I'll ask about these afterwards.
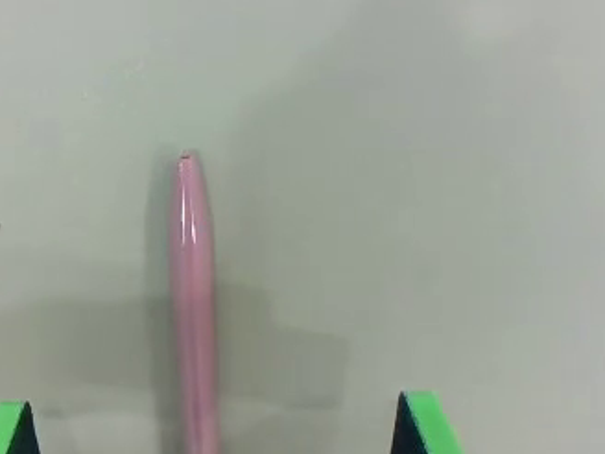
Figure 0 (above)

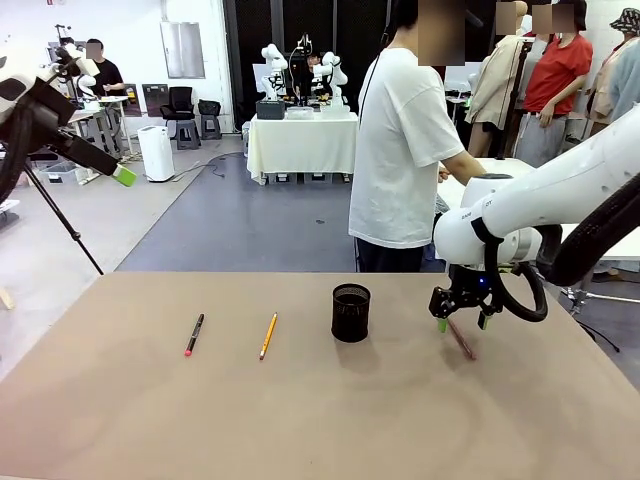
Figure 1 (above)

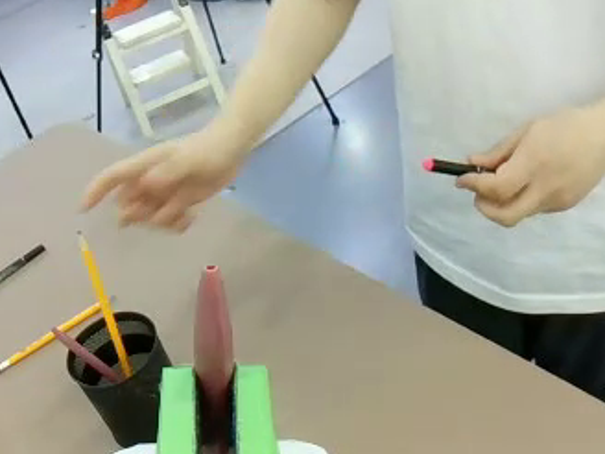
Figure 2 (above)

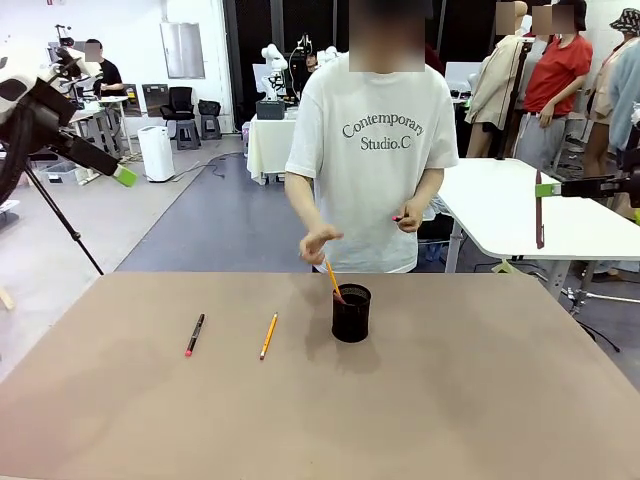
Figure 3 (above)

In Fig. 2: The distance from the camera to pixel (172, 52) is 129.3 in.
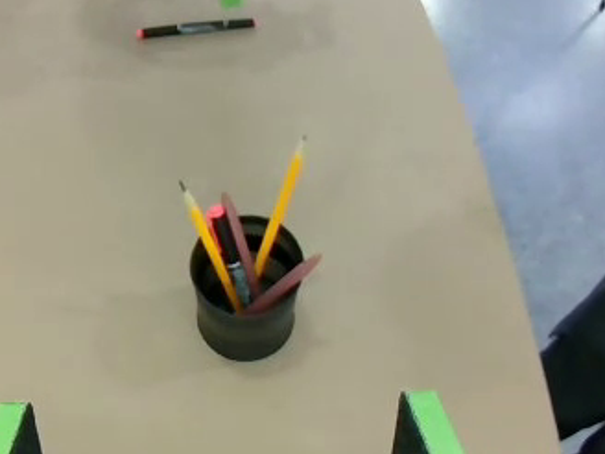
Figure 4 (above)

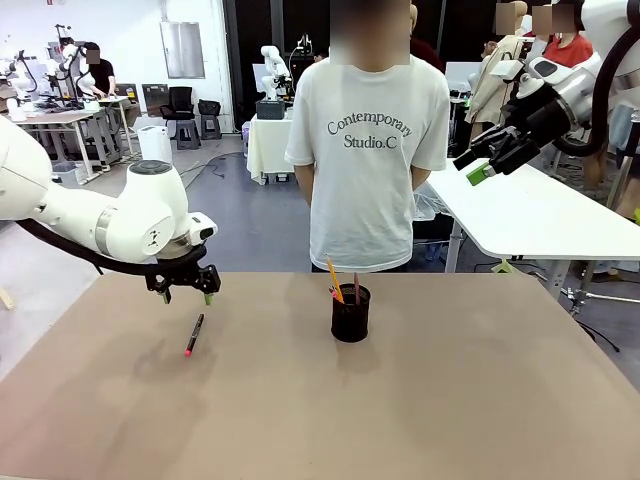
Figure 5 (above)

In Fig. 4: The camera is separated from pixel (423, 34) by 29.6 in.
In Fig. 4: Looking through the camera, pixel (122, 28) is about 28.6 in away.
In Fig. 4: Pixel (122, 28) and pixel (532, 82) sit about 63.4 in from each other.
